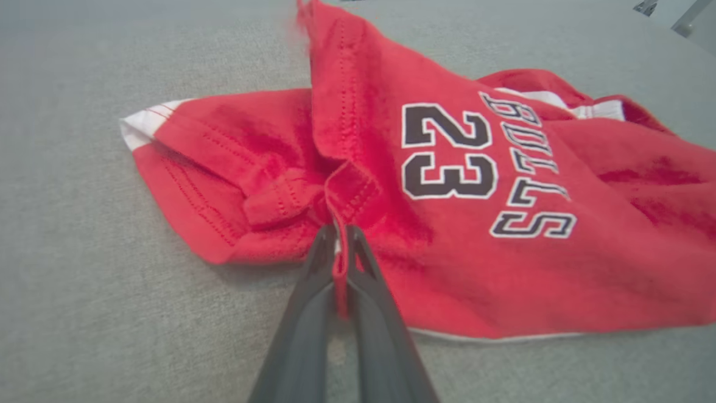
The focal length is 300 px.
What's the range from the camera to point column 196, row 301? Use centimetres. 11.3
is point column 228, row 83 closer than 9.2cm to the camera No.
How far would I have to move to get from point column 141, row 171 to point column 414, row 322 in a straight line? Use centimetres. 13.9
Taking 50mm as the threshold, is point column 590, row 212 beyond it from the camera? Yes.
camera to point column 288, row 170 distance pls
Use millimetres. 130
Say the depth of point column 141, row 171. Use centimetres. 13.5
